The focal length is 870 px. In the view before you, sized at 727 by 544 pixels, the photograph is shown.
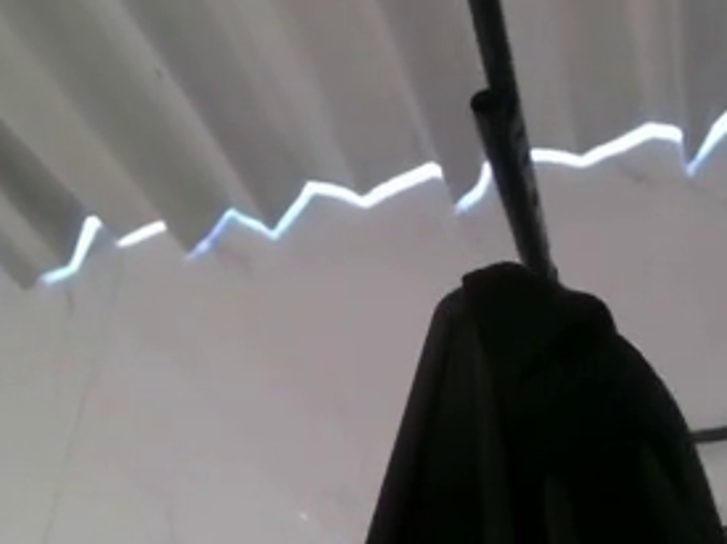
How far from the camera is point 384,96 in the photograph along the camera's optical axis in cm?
148.7

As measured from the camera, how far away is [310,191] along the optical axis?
1.69 metres

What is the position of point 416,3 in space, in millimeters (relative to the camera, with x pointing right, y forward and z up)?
(85, 1332, 406)

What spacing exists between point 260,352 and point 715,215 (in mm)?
800

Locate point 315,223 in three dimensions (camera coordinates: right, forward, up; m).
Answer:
(-0.084, 1.652, 0.091)

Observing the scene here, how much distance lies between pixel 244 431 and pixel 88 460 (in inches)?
11.38

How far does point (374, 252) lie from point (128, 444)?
21.34 inches

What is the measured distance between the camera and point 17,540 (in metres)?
1.44

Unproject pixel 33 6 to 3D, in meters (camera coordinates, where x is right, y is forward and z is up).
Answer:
(-0.497, 1.372, 0.402)

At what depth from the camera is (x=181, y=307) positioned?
1636 mm

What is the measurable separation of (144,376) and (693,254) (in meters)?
0.97

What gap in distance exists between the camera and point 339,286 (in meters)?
1.54

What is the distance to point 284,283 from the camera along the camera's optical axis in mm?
1590

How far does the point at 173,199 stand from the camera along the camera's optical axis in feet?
5.50

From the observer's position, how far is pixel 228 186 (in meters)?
1.67

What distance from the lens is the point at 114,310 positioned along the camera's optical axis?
1.69m

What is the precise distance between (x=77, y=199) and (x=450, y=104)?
2.505 feet

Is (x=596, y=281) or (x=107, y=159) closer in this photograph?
(x=596, y=281)

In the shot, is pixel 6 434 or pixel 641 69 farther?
pixel 6 434

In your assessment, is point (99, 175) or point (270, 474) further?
point (99, 175)

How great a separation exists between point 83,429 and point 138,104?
576mm
